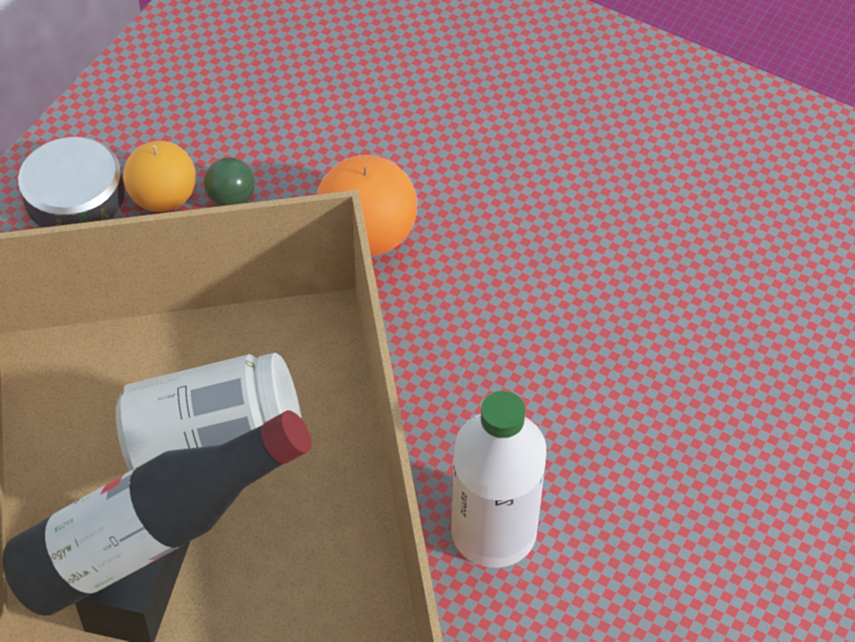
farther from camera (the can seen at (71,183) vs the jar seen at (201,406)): the can
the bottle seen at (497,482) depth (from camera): 4 ft
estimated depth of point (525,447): 4 ft
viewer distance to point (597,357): 5 ft
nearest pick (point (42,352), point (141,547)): point (141,547)
